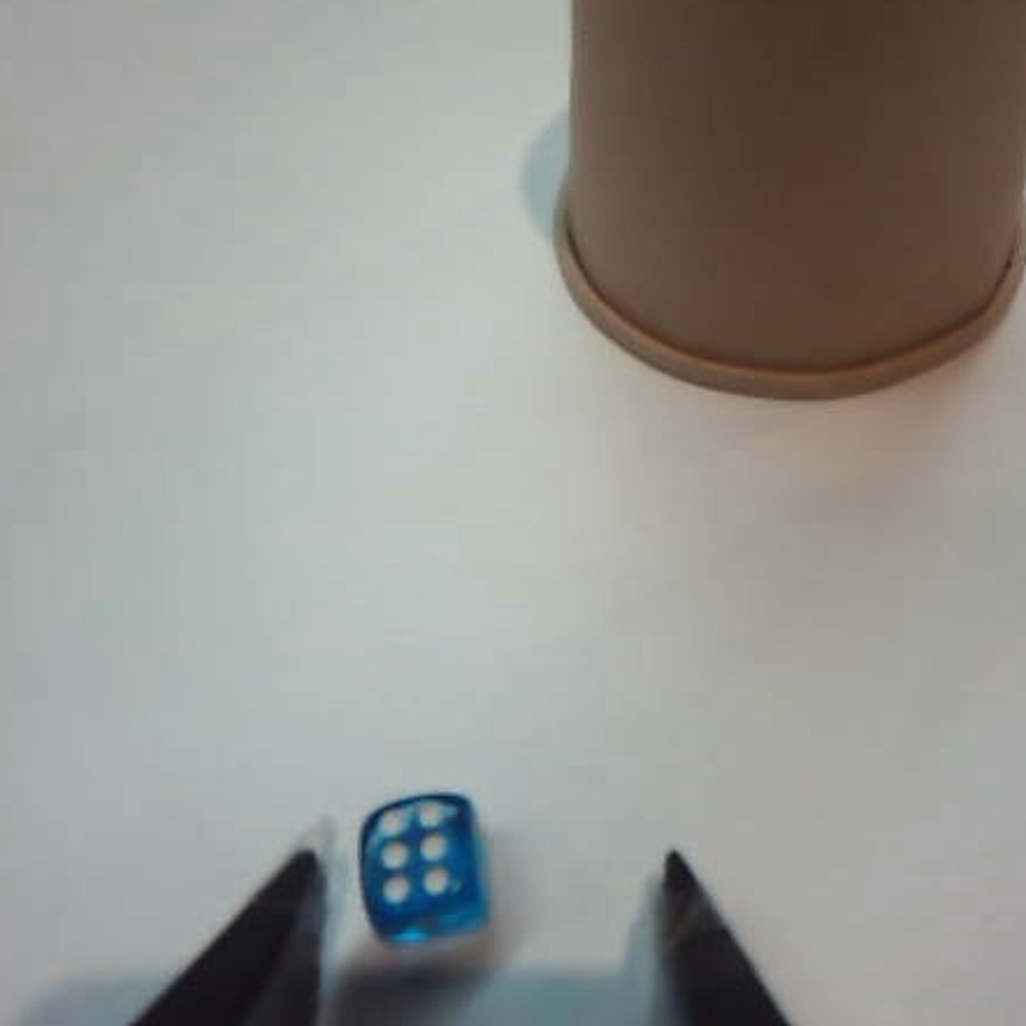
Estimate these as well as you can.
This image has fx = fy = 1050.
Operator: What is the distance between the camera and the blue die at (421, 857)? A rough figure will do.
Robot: 0.10 meters
